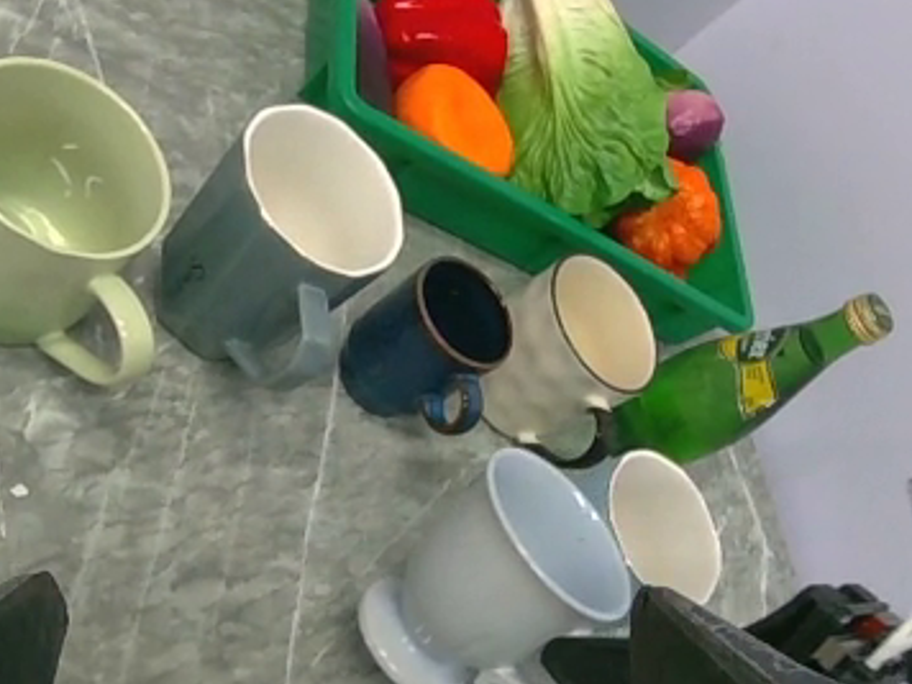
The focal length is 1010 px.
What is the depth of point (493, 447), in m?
0.605
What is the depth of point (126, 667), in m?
0.419
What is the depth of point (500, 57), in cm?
64.0
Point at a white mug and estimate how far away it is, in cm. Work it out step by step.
Location: (516, 567)
Endpoints: (428, 525), (541, 644)
Span in pixels = √((541 - 428)² + (644 - 525)²) = 164 px
True span ≈ 6.7 cm
Depth = focal length × true span / span in pixels = 1010 × 6.7 / 164 = 41.3 cm
